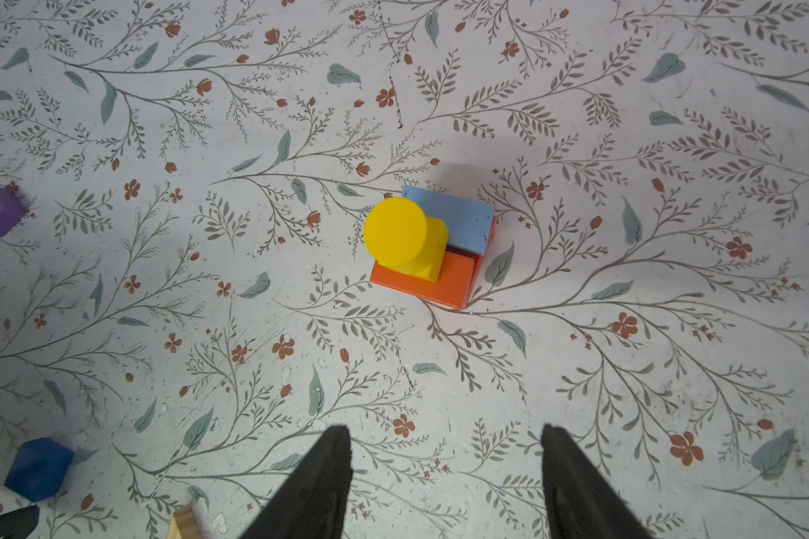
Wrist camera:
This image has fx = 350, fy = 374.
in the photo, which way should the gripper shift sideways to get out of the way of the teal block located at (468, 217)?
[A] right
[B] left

B

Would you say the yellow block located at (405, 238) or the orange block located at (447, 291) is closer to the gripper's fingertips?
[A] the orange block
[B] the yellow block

B

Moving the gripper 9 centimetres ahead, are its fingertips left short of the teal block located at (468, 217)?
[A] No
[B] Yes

B

